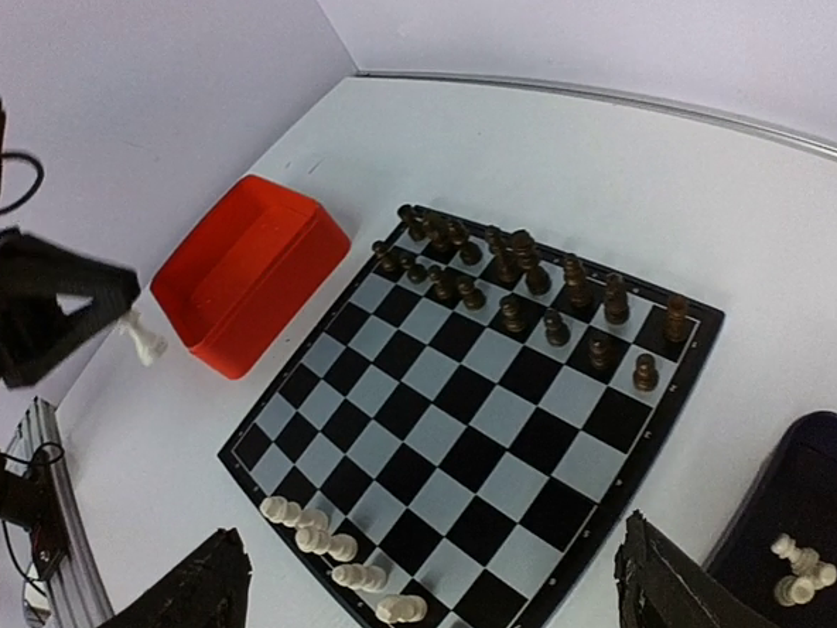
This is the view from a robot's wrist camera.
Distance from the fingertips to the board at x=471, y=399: 8.5 inches.
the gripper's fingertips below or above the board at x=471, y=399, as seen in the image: Below.
